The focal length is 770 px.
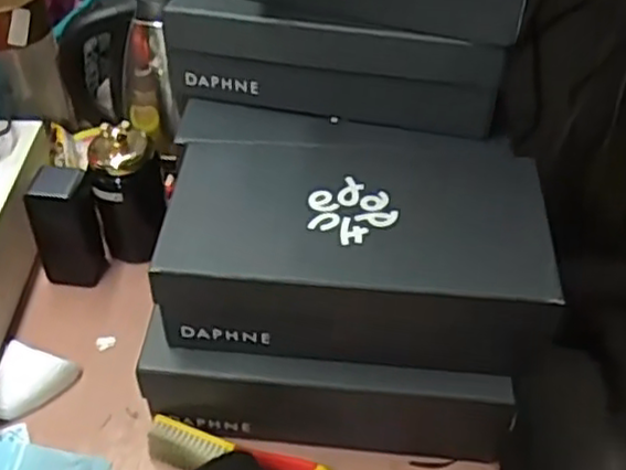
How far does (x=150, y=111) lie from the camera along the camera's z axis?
0.894 meters

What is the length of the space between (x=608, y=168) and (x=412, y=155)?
31.8 centimetres

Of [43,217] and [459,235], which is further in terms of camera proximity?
[43,217]

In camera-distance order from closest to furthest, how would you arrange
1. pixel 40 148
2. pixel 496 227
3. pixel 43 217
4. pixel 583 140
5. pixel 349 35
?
pixel 496 227 → pixel 349 35 → pixel 43 217 → pixel 40 148 → pixel 583 140

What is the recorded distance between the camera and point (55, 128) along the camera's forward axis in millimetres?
869

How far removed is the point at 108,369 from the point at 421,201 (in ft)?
1.117

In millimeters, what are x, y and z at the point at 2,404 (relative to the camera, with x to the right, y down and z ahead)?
(-284, 155, 686)

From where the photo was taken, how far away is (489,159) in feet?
2.186

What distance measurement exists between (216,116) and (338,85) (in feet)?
0.388

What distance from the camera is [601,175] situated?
89.4 centimetres

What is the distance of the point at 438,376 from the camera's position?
620mm

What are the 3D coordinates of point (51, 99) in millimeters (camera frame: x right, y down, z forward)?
(-312, -161, 882)

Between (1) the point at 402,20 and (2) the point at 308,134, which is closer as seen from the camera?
(1) the point at 402,20

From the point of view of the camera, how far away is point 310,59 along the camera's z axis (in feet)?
2.198

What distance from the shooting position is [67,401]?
70.8cm

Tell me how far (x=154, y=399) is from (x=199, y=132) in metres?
0.241

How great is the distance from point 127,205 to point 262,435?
0.910 feet

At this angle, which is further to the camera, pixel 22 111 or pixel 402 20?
pixel 22 111

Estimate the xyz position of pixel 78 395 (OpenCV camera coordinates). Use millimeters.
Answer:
(-221, 152, 714)

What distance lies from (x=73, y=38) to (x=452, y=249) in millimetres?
492

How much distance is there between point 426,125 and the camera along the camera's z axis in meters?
0.690

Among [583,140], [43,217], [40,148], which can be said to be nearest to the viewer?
[43,217]

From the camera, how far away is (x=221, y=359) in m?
0.625
